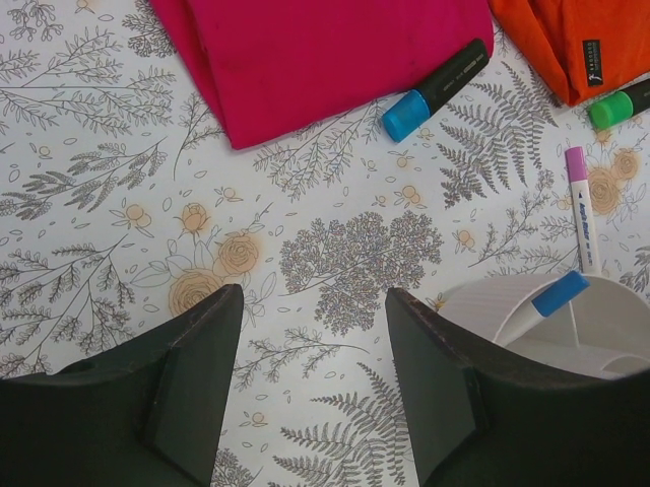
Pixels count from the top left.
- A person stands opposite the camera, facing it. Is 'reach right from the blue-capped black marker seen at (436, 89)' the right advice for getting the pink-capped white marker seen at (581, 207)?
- No.
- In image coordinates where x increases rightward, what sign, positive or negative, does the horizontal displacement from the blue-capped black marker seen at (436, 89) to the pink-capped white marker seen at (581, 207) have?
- Positive.
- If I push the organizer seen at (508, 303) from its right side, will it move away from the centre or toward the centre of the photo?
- Toward the centre.
